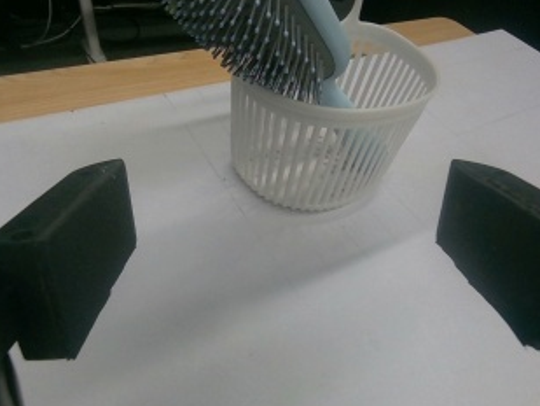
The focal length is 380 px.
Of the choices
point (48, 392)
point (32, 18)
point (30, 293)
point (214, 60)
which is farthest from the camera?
point (32, 18)

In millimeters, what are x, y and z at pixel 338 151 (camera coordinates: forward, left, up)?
(228, -41, 31)

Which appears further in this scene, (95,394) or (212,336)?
(212,336)

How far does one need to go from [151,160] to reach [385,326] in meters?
0.202

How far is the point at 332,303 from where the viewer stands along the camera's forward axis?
0.233m

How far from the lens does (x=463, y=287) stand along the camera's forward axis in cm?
25.8

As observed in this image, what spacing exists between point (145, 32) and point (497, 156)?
1.752 metres

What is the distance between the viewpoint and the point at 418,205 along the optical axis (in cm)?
30.3

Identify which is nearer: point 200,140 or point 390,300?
point 390,300

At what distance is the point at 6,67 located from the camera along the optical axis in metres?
1.416

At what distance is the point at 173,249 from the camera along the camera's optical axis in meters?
0.241

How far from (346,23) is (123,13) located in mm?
1909

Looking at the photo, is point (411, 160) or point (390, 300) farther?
point (411, 160)

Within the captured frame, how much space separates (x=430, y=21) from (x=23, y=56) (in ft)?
5.013

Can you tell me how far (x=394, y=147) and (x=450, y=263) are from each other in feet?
0.307

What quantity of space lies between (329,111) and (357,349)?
0.135 m

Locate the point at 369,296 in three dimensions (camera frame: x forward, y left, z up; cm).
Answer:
(24.1, -6.3, -6.0)

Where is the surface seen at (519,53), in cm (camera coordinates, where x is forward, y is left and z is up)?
(52.4, -34.6, 20.7)

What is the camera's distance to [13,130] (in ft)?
0.941

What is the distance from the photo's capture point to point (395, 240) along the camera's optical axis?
0.904ft

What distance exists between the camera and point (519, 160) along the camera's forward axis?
0.368 metres

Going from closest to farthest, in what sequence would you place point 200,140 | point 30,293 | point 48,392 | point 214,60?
point 30,293 < point 48,392 < point 200,140 < point 214,60

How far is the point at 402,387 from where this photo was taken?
20.7cm
